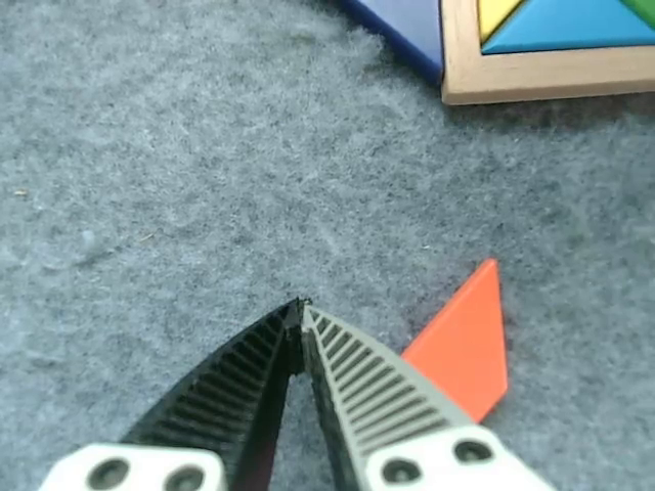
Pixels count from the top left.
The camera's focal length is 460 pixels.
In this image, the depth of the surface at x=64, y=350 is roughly 13.5 centimeters.
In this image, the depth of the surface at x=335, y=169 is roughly 13.5 centimeters.
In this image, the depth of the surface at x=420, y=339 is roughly 12.3 centimeters.
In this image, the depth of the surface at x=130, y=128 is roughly 13.9 centimeters.
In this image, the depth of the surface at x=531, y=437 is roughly 12.6 centimeters.
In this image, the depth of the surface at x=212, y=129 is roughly 13.8 centimeters.
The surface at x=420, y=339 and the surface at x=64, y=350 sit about 10.2 centimeters from each other.
